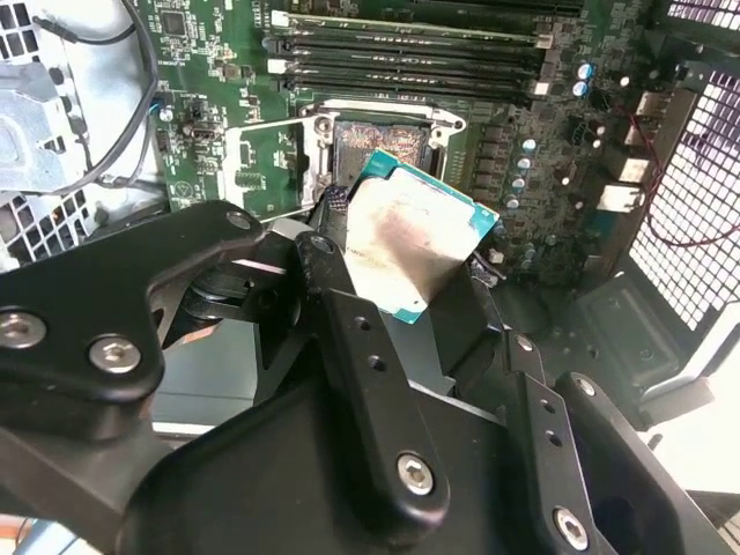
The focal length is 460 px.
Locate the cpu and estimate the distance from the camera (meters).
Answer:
(411,250), 0.144 meters

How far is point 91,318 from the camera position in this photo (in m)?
0.064

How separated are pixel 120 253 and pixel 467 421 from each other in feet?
0.227

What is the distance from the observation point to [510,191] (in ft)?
1.013

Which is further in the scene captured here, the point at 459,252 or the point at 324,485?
the point at 459,252

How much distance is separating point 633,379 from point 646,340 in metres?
0.025

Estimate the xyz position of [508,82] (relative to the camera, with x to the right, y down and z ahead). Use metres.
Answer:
(0.082, -0.113, 0.266)

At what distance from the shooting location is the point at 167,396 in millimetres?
247

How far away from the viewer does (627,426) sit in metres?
0.103

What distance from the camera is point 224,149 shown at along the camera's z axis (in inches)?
11.67

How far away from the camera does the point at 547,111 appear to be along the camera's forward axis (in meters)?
0.278

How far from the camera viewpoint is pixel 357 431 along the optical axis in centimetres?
6.6

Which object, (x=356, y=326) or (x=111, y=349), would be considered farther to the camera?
(x=356, y=326)

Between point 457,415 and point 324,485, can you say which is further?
point 457,415

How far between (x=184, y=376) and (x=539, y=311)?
0.788 feet

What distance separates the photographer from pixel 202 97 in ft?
0.910

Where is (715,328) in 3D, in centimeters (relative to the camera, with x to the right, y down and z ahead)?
(15.6, 2.4, 20.4)

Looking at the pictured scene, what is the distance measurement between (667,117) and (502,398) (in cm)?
24.4
